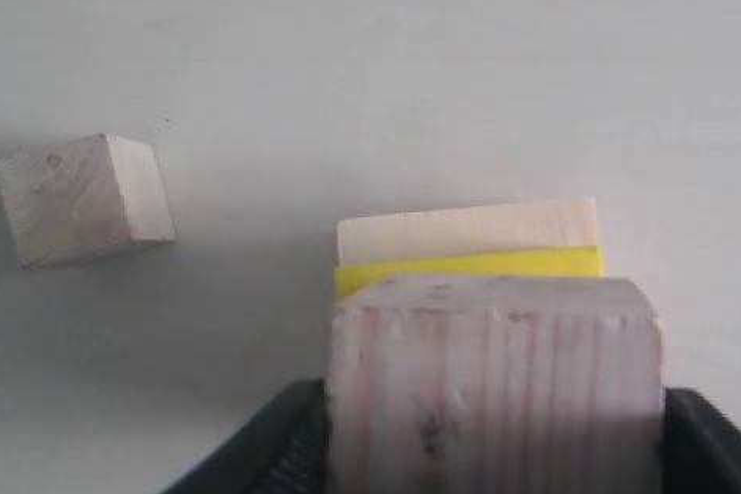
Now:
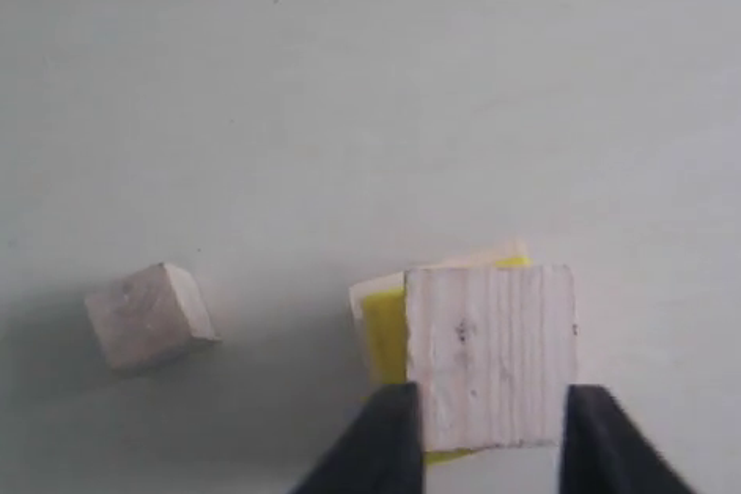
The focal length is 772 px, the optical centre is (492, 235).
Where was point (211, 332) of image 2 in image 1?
[166, 228]
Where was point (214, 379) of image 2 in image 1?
[164, 288]
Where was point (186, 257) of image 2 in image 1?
[147, 125]
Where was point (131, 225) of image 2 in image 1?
[81, 71]
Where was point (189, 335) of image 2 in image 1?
[127, 236]
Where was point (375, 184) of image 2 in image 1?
[404, 72]
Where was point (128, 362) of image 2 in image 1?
[44, 257]
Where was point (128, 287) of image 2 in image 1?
[54, 158]
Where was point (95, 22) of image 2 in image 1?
out of view
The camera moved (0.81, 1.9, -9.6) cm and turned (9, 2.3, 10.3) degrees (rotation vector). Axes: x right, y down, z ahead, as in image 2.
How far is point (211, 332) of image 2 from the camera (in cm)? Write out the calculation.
Same point in image 1: (166, 228)
Lens distortion: small
With the camera's turn undone = (166, 228) rotated by (-9, -2.3, -10.3) degrees = (138, 414)
Parallax in y = 414 - 332 = 82 px
Pixels from centre = 414 - 235 = 179 px
Depth = (focal length * move down - pixels from centre * move ahead) / parallax = (772 * 1.9 - 179 * (-9.6)) / 82 = (1466.8 - (-1718.4)) / 82 = 3185.2 / 82 = 38.8 cm
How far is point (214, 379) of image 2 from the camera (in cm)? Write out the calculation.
Same point in image 1: (164, 288)
Lens distortion: small
With the camera's turn undone = (164, 288) rotated by (-9, -2.3, -10.3) degrees = (143, 478)
Parallax in y = 478 - 379 = 99 px
Pixels from centre = 478 - 235 = 243 px
Depth = (focal length * move down - pixels from centre * move ahead) / parallax = (772 * 1.9 - 243 * (-9.6)) / 99 = (1466.8 - (-2332.8)) / 99 = 3799.6 / 99 = 38.4 cm
